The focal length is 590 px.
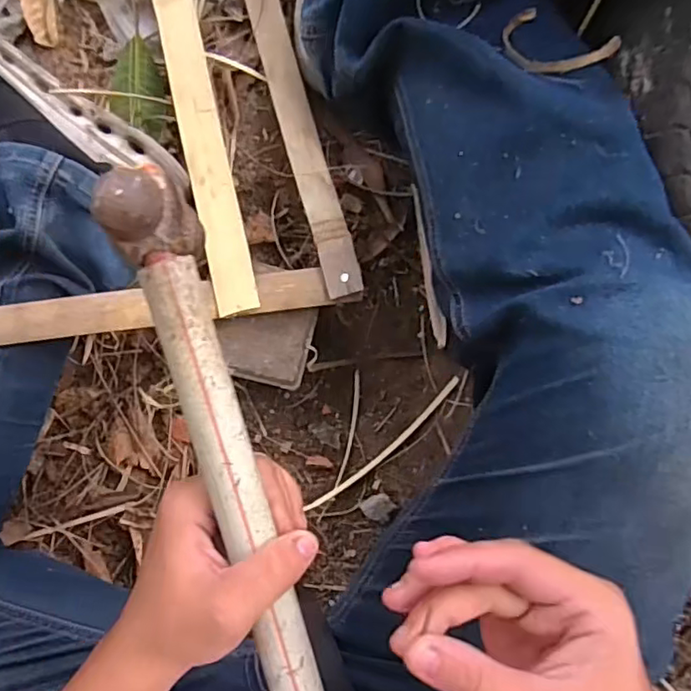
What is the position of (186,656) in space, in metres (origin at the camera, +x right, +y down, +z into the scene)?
(-0.074, 0.144, 0.255)

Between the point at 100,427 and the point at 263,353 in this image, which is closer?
the point at 263,353

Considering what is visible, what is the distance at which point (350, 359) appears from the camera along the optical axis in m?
0.569

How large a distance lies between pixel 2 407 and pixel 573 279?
42.1cm

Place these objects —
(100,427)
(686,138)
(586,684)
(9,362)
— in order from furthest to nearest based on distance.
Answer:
(100,427) > (9,362) > (686,138) > (586,684)

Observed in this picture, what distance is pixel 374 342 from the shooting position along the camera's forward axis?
57.5 centimetres

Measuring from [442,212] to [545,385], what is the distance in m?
0.138

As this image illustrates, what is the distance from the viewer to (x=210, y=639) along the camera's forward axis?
9.66 inches

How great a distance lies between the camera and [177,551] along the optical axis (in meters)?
0.259

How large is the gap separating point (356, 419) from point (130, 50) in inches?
15.70

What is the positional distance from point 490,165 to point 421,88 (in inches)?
3.58

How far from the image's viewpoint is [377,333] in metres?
0.576

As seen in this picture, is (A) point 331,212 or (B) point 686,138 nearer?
(B) point 686,138

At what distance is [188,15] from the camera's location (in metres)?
0.532

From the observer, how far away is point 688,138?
15.47 inches

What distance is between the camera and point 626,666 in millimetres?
236

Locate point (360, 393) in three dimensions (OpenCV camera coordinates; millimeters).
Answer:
(9, 49, 565)

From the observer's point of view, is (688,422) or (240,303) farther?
(240,303)

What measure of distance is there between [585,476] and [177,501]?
0.216 m

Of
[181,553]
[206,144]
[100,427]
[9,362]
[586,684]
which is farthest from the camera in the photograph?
[100,427]

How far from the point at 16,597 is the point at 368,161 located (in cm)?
47.9

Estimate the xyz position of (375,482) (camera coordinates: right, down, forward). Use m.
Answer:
(0.024, 0.133, 0.567)

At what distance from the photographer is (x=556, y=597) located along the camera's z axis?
23.9cm
